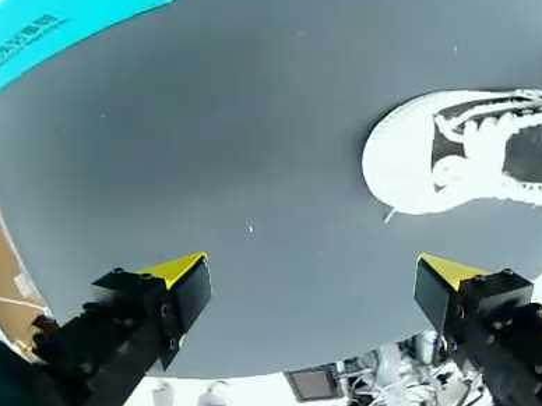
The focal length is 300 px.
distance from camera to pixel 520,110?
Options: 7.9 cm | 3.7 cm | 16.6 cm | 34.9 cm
16.6 cm
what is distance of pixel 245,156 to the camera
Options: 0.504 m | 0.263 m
0.263 m
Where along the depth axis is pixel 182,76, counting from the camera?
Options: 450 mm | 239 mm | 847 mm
239 mm
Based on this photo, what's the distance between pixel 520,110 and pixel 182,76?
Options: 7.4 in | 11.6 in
11.6 in
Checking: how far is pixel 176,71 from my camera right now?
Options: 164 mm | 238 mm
238 mm
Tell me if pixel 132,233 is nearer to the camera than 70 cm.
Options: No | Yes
Yes
